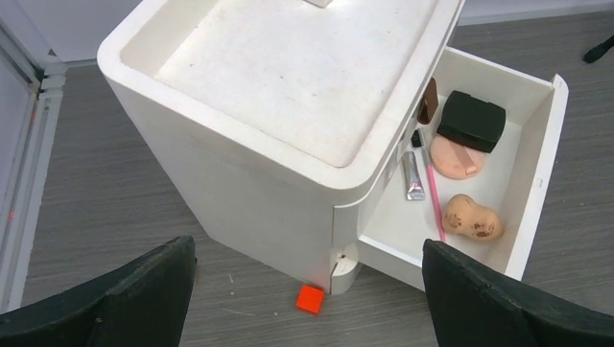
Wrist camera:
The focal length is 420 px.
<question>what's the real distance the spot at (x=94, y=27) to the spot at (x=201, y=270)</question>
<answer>The straight-line distance between the spot at (x=94, y=27) and the spot at (x=201, y=270) is 41.3 cm.</answer>
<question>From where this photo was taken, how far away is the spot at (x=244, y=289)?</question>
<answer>Seen from the camera, the spot at (x=244, y=289) lies at a depth of 46.9 cm.</answer>
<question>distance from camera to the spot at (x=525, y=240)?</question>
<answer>The picture puts the spot at (x=525, y=240) at a depth of 33.6 cm.</answer>
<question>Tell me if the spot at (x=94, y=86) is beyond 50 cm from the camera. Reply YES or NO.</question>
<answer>YES</answer>
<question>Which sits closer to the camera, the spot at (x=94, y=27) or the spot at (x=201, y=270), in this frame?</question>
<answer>Comparing the spot at (x=94, y=27) with the spot at (x=201, y=270), the nearer to the camera is the spot at (x=201, y=270).</answer>
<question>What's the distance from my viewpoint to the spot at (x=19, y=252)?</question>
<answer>The z-distance from the camera to the spot at (x=19, y=252) is 50.3 cm.</answer>
